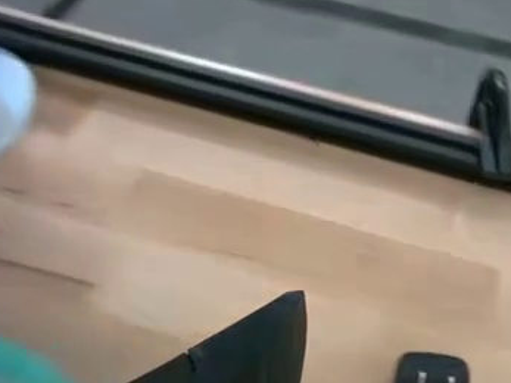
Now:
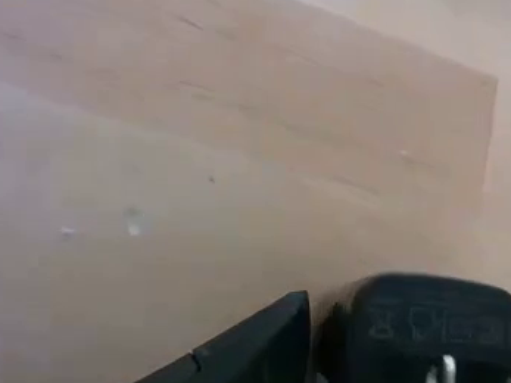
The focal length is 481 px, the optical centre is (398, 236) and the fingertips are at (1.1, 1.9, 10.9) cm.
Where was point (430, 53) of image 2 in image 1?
[461, 258]
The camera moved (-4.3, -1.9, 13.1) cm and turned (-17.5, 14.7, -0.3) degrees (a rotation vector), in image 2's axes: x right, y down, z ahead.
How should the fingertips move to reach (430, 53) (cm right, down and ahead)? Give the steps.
Same point in image 1: (461, 258)
Lens distortion: small
Without the rotation = (461, 258) rotated by (17.5, -14.7, 0.3) degrees = (336, 107)
Disparity in x = 336 - 430 = -94 px
Pixels from centre = 336 - 398 = -62 px
Depth = (focal length * move right - pixels from centre * move ahead) / disparity = (481 * (-4.3) - (-62) * 13.1) / (-94) = (-2068.3 - (-812.2)) / (-94) = -1256.1 / (-94) = 13.4 cm
Right of the camera = (x - centre x) * depth / focal length = (430 - 398) * 13.4 / 481 = 0.9 cm
Down from the camera = (y - centre y) * depth / focal length = (53 - 236) * 13.4 / 481 = -5.1 cm
Offset = (right, down, depth) - fingertips = (0.9, -5.1, 13.4) - (1.1, 1.9, 10.9) = (-0.2, -7.0, 2.5) cm
Would the fingertips close on that exact spot? no
